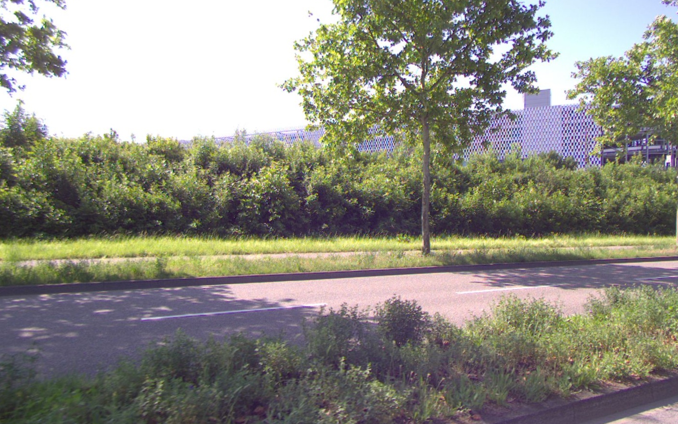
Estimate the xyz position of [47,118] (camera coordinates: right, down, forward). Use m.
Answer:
(-16.29, -4.99, 26.24)

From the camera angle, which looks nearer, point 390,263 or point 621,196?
point 390,263

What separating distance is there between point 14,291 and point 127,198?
45.1 ft

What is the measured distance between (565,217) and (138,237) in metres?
30.7

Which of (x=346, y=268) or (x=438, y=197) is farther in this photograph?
(x=438, y=197)

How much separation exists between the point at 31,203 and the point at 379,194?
17564 millimetres

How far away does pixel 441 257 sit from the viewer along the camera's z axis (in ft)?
45.3

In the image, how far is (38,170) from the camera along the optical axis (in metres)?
20.6

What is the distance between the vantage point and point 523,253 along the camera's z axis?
15.3 meters

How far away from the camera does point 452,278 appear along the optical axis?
11.0 metres

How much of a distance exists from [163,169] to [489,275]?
61.8ft

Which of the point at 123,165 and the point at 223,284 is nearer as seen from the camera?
the point at 223,284

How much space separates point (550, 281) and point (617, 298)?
4.55 metres

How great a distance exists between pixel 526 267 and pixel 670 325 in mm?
8425

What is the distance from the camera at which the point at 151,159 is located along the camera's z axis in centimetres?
2697

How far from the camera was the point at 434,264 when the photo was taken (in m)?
13.2

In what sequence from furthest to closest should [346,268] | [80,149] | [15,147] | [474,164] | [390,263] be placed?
1. [474,164]
2. [80,149]
3. [15,147]
4. [390,263]
5. [346,268]

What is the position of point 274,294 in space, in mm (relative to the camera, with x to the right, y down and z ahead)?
(-1151, 1407, 8453)

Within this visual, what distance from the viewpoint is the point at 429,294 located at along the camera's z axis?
8.89 meters

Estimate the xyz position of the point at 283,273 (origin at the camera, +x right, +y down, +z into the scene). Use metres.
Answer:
(-1.29, 1.36, 10.92)

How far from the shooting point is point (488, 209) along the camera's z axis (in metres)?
30.8

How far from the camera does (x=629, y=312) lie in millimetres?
5405

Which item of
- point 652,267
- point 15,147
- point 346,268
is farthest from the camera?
point 15,147
